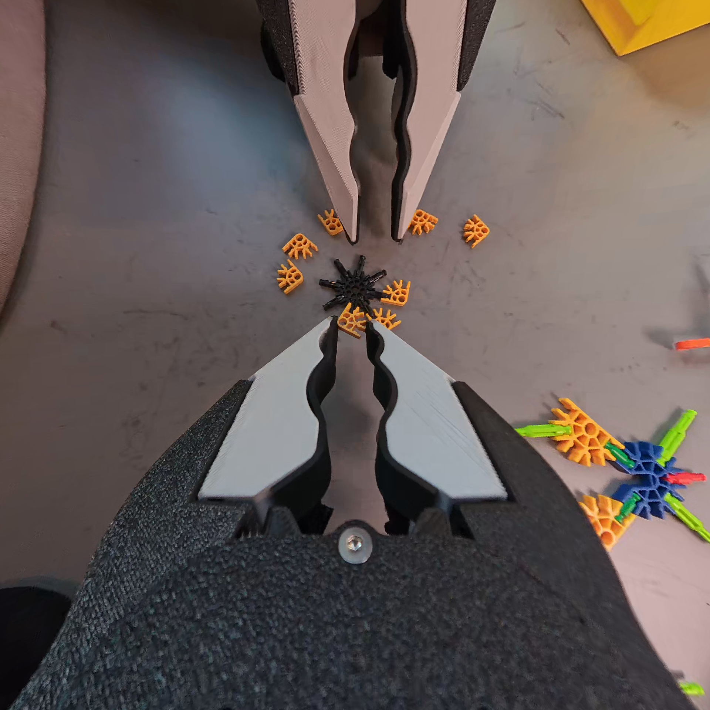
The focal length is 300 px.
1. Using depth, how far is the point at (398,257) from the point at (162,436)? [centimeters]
That's roughly 16.2cm.
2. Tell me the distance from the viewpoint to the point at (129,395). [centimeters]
Approximately 15.9cm.
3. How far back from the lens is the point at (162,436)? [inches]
6.1in from the camera.
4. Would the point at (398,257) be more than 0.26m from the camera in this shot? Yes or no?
No
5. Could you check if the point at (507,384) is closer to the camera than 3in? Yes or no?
No
